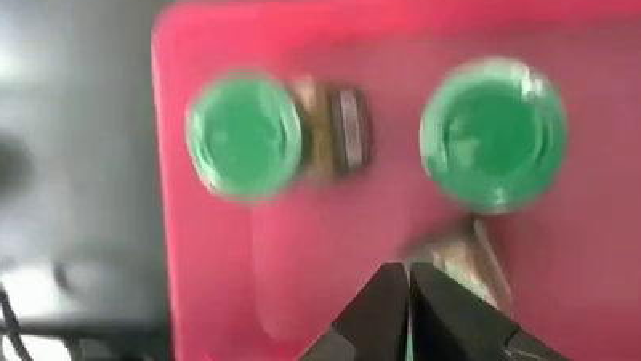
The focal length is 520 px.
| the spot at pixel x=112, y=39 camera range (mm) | 336 |
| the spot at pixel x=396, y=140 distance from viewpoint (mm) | 282 |
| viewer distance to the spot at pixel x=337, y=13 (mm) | 239 |
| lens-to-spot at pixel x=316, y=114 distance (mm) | 203 |
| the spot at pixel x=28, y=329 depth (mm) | 381 |
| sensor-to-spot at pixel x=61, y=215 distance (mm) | 367 |
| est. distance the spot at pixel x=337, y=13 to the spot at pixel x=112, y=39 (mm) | 169 |
